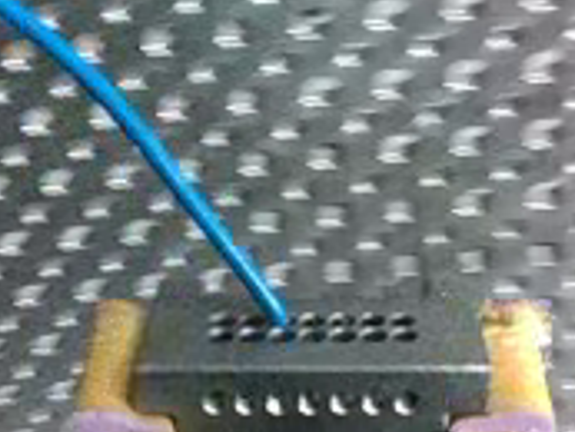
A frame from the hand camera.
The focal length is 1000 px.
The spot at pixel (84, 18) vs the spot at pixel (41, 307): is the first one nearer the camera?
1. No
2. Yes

2

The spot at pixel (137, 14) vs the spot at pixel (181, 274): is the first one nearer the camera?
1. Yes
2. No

1

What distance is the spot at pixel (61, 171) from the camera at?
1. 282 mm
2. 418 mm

1

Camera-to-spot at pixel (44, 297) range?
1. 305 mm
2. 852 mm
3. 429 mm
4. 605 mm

1

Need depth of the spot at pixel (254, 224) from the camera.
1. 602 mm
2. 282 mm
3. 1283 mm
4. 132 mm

2

